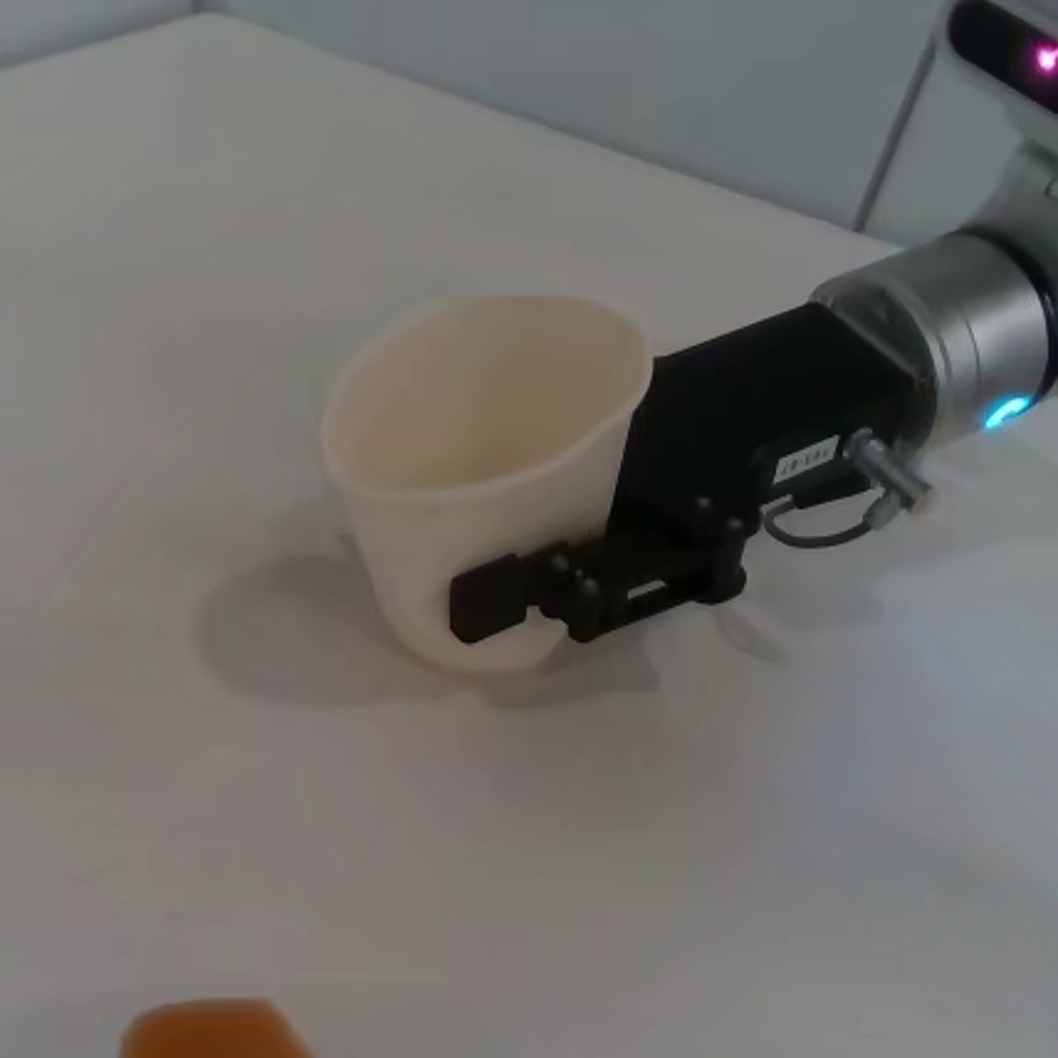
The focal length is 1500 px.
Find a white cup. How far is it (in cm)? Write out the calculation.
Location: (480, 423)
Opposite edges: (411, 648), (517, 298)
Size in the image = √((517 - 411)² + (648 - 298)²) = 366 px
Actual size ≈ 9.5 cm
Distance from the camera = focal length · actual size / size in the image = 1500 · 9.5 / 366 = 38.9 cm
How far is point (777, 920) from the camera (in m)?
0.351
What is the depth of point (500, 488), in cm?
34.7
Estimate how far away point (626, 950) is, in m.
0.332
